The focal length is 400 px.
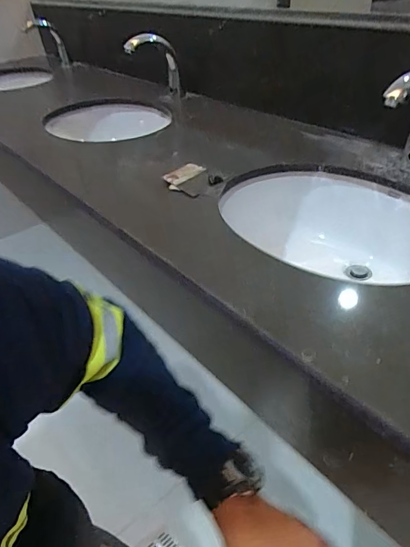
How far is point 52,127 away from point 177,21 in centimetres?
50.4

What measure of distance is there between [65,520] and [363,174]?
76.4 centimetres

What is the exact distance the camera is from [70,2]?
66.69 inches

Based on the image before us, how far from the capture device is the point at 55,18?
1787mm

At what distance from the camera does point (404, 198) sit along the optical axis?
0.738m

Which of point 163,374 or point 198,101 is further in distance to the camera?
point 198,101

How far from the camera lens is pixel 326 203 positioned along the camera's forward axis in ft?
2.827

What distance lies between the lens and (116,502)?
1.116 metres

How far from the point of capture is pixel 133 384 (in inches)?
16.61

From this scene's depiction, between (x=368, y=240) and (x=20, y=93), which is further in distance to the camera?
(x=20, y=93)

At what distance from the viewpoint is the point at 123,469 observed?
1.178 meters

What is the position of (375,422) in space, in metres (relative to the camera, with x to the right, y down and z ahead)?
(0.166, 0.145, 0.367)

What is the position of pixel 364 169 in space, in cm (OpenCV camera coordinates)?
(32.1, -20.4, 80.8)

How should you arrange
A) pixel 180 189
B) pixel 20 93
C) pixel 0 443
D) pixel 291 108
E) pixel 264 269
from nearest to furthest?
1. pixel 0 443
2. pixel 264 269
3. pixel 180 189
4. pixel 291 108
5. pixel 20 93

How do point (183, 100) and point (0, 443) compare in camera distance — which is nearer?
point (0, 443)

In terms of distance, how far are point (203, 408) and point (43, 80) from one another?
1.665m

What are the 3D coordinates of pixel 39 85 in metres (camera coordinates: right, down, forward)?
(-0.647, -0.725, 1.656)

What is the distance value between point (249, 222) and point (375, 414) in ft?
1.950

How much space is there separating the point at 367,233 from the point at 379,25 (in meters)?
0.393

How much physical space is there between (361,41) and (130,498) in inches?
50.97

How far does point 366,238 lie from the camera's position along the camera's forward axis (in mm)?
839

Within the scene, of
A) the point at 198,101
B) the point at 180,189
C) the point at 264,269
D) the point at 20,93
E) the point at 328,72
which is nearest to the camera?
the point at 264,269

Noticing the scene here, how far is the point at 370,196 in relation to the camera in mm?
811
